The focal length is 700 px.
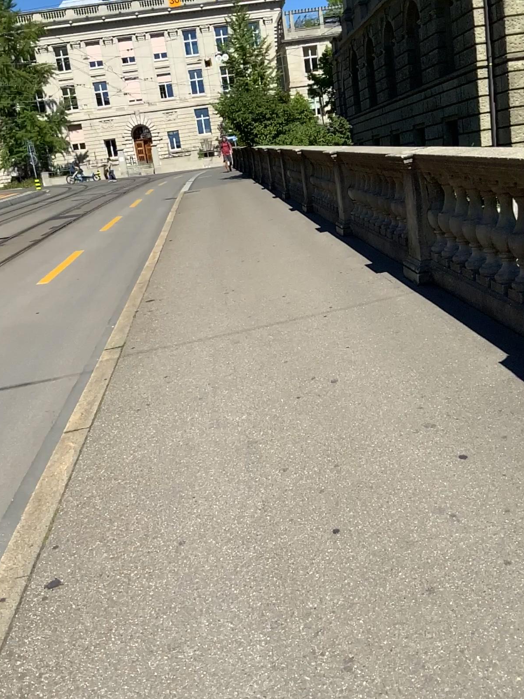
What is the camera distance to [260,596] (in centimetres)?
225

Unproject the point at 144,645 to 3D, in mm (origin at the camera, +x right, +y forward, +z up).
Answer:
(-349, 2125, -883)

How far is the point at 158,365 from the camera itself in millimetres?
4742

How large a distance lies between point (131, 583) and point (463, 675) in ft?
3.79

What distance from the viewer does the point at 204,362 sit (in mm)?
4651

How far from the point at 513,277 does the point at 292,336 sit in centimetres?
152

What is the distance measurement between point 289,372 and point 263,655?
2.35 meters

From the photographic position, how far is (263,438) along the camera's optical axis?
3406 mm

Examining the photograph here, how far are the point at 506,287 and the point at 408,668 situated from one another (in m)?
2.93

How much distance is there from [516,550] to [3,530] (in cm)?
220

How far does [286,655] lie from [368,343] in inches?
109

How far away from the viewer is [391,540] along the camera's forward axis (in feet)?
7.90

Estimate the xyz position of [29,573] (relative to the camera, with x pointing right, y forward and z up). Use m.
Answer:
(-0.86, 2.63, -0.83)

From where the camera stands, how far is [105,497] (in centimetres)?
309

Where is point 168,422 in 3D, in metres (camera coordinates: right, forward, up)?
(-0.51, 3.80, -0.39)

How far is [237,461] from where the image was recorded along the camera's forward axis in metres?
3.21

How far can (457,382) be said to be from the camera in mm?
3642

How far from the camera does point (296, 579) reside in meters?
2.30
